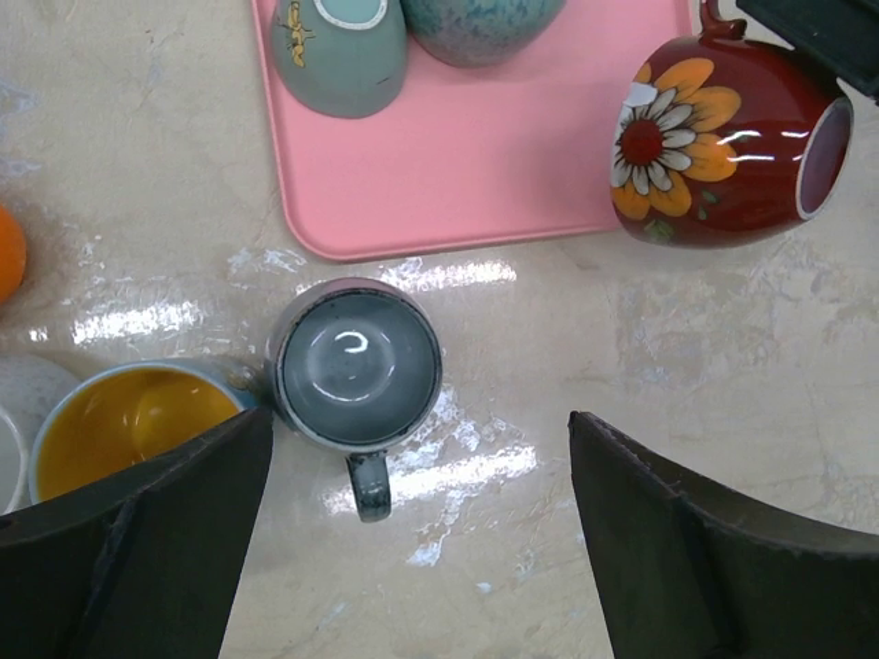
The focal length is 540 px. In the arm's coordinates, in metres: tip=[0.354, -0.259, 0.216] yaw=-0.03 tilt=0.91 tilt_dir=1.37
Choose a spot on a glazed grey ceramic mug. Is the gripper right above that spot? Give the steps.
Glazed grey ceramic mug: pixel (352, 350)
Where the gripper would land: (363, 387)
Error right in the image ~ -0.007 m
Error up in the image ~ 0.023 m
Image right, in the arm's axes = (cos(yaw), sin(yaw)) = (cos(-0.03), sin(-0.03)) = (1.000, -0.030)
Image up, in the arm's axes = (-sin(yaw), cos(yaw)) = (0.030, 1.000)
Move = error right * image right + error up * image up = -0.007 * (1.000, -0.030) + 0.023 * (0.030, 1.000) = (-0.006, 0.023) m
Goal = tip + move = (0.354, -0.259) + (-0.006, 0.023) = (0.348, -0.236) m
Distance to move = sqrt((-0.006)**2 + 0.023**2) = 0.024 m
Lined up (within 0.02 m)? 0.024 >= 0.02, so no
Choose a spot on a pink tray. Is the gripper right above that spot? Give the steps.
Pink tray: pixel (484, 157)
Where the gripper would land: (363, 387)
Error right in the image ~ 0.078 m
Error up in the image ~ 0.154 m
Image right, in the arm's axes = (cos(yaw), sin(yaw)) = (cos(-0.03), sin(-0.03)) = (1.000, -0.030)
Image up, in the arm's axes = (-sin(yaw), cos(yaw)) = (0.030, 1.000)
Move = error right * image right + error up * image up = 0.078 * (1.000, -0.030) + 0.154 * (0.030, 1.000) = (0.083, 0.152) m
Goal = tip + move = (0.354, -0.259) + (0.083, 0.152) = (0.437, -0.107) m
Distance to move = sqrt(0.083**2 + 0.152**2) = 0.173 m
Lined up (within 0.02 m)? 0.173 >= 0.02, so no
